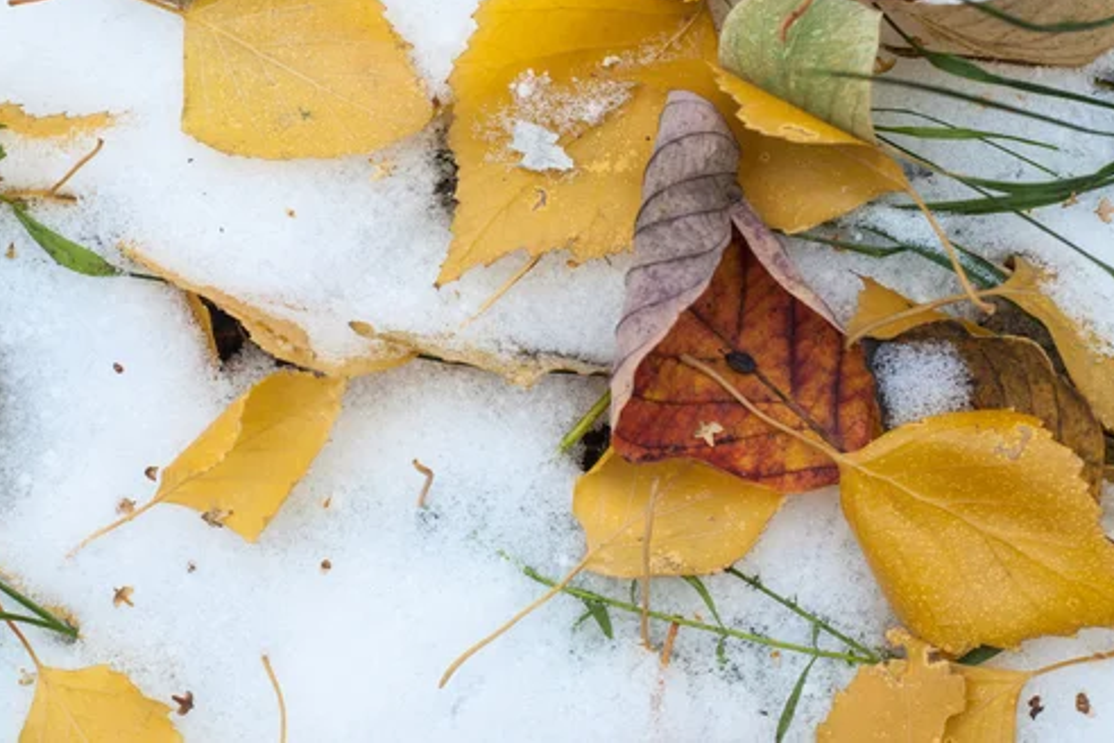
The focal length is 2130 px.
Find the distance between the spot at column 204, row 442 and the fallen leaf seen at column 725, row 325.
about 0.078m
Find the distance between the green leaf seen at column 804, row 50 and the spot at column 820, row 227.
about 0.032m
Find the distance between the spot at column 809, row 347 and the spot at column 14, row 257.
about 0.120m
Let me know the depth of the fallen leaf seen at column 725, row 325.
about 0.310m
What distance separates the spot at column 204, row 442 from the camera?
about 0.311m
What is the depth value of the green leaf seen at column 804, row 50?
about 0.297m
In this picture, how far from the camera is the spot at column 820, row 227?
about 0.318m
